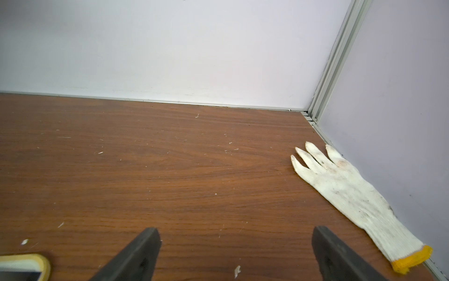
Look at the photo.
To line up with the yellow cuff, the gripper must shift right.
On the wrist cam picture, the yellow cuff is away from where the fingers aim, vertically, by 4.6 inches down.
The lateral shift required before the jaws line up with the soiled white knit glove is 7.6 inches right.
